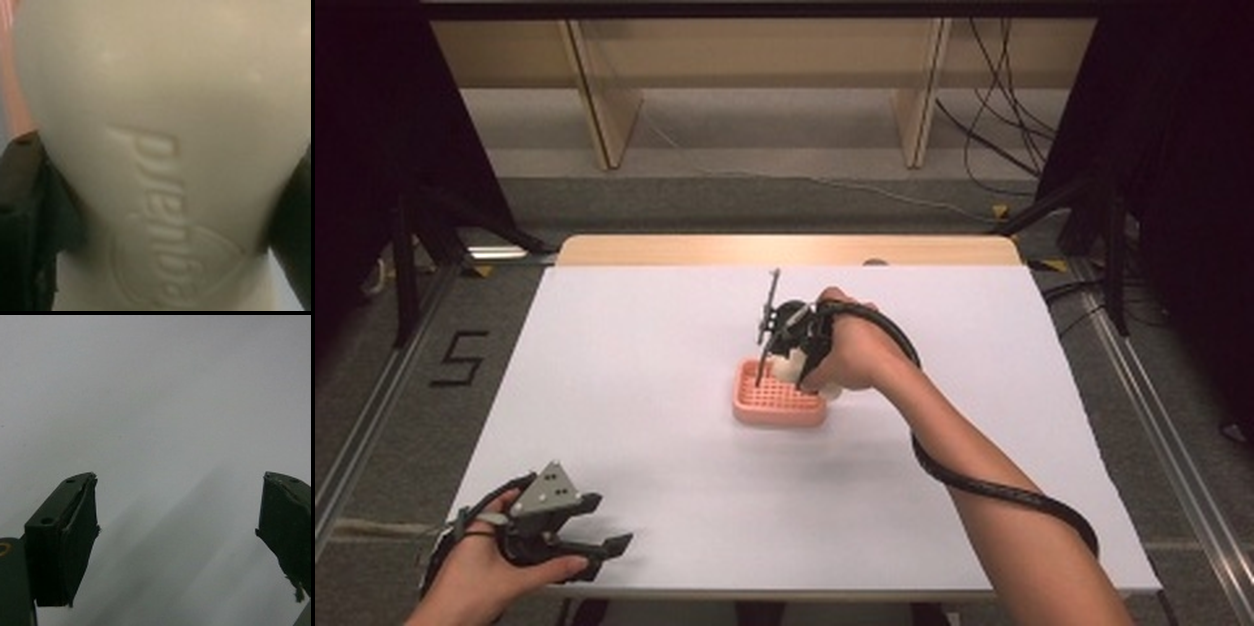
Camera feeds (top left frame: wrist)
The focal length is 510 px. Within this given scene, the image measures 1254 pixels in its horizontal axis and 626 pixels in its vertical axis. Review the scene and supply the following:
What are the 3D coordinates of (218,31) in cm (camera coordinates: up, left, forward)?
(1.7, -0.8, 7.1)

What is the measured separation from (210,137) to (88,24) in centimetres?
2.4

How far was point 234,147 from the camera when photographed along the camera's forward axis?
3.06 inches

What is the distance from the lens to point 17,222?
6.9 centimetres

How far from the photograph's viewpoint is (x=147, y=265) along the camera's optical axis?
0.286 feet

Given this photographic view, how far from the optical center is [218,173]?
0.262ft

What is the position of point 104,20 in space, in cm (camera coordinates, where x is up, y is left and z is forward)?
(1.9, 0.7, 7.1)

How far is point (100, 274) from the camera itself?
90 mm

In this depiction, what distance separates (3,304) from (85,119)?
2.9cm

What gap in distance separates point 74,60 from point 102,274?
3.9cm

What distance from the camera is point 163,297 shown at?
9.0 centimetres

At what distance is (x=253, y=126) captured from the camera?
0.076 metres

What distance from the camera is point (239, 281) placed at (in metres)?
0.092

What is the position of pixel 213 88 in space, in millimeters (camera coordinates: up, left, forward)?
(9, -8, 72)

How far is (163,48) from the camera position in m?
0.070
